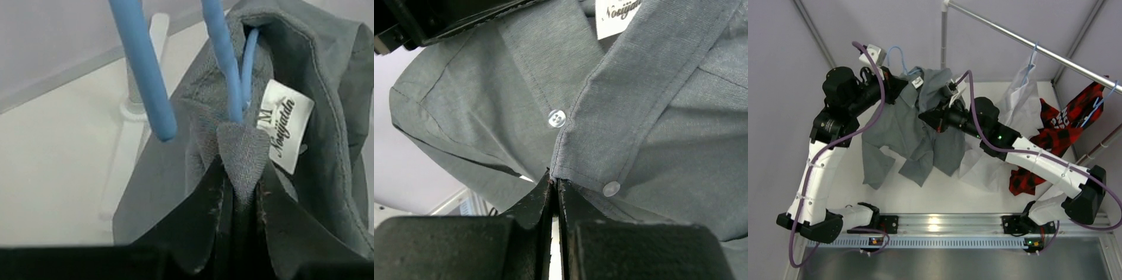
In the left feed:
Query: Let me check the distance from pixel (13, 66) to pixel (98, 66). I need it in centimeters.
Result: 13cm
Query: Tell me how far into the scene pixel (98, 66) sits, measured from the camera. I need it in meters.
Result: 0.75m
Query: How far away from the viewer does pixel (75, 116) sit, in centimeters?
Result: 70cm
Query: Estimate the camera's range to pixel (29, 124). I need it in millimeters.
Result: 691mm
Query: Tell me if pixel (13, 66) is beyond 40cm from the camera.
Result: yes
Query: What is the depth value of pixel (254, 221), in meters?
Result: 0.10m
